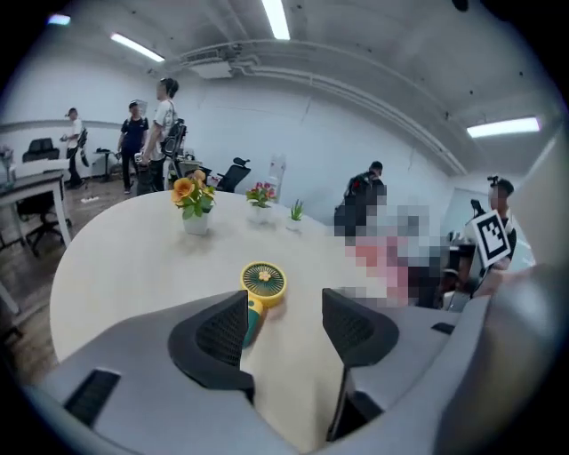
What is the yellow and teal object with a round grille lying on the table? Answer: It is a small handheld fan.
Determine whether the fan at (261,286) is located at a distance greater than 10 centimetres from the camera. (Y/N) Answer: Y.
I'm trying to tell which is farther from the camera, point (221,251) or point (325,107). Answer: Point (325,107).
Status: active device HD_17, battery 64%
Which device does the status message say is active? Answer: The active device is HD_17.
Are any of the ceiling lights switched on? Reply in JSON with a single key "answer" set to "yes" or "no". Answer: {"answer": "yes"}
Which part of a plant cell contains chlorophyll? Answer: Chlorophyll is found in the chloroplasts.
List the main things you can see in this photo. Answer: Table, potted plants, handheld fan, gripper jaws, people, office chairs, desk, ceiling lights
